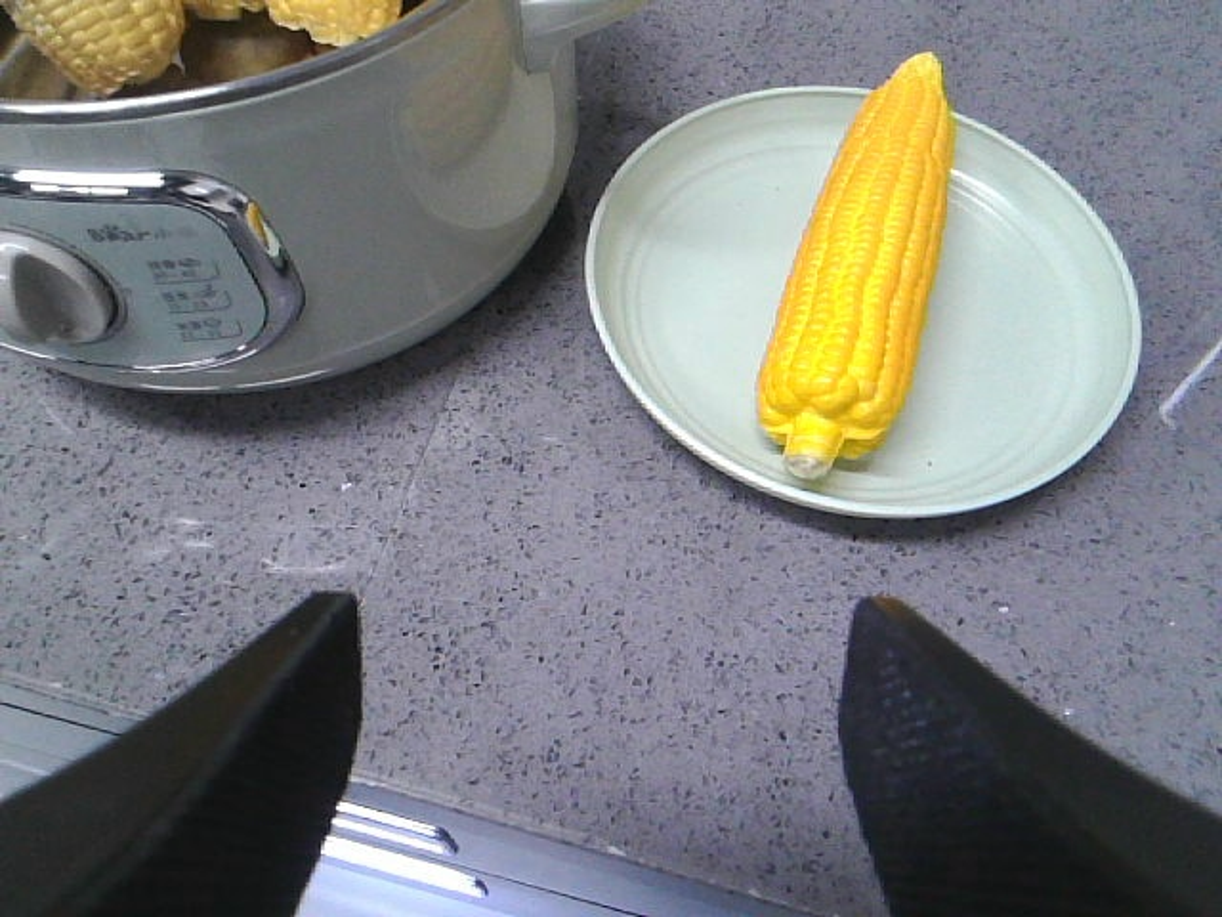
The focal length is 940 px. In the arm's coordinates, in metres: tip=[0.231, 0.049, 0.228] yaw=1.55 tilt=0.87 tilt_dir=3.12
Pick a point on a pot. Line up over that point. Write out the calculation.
Pot: pixel (277, 228)
Spot straight below the gripper: (594, 825)
Error right in the picture ≈ -0.090 m
Error up in the picture ≈ 0.140 m
Picture right, in the arm's axes = (cos(yaw), sin(yaw)) = (cos(1.55), sin(1.55)) = (0.021, 1.000)
Picture up, in the arm's axes = (-sin(yaw), cos(yaw)) = (-1.000, 0.021)
Move = error right × picture right + error up × picture up = -0.090 × (0.021, 1.000) + 0.140 × (-1.000, 0.021) = (-0.142, -0.087) m
Target = tip + move = (0.231, 0.049) + (-0.142, -0.087) = (0.089, -0.038) m
Distance to move = √((-0.142)² + (-0.087)²) = 0.167 m
Lined up already (within 0.02 m)? 0.167 ≥ 0.02, so no
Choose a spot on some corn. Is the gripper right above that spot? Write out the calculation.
Corn: pixel (850, 316)
Spot straight below the gripper: (594, 825)
Error right in the picture ≈ 0.079 m
Error up in the picture ≈ 0.148 m
Picture right, in the arm's axes = (cos(yaw), sin(yaw)) = (cos(1.55), sin(1.55)) = (0.021, 1.000)
Picture up, in the arm's axes = (-sin(yaw), cos(yaw)) = (-1.000, 0.021)
Move = error right × picture right + error up × picture up = 0.079 × (0.021, 1.000) + 0.148 × (-1.000, 0.021) = (-0.146, 0.082) m
Target = tip + move = (0.231, 0.049) + (-0.146, 0.082) = (0.085, 0.131) m
Distance to move = √((-0.146)² + 0.082²) = 0.167 m
Lined up (within 0.02 m)? 0.167 ≥ 0.02, so no
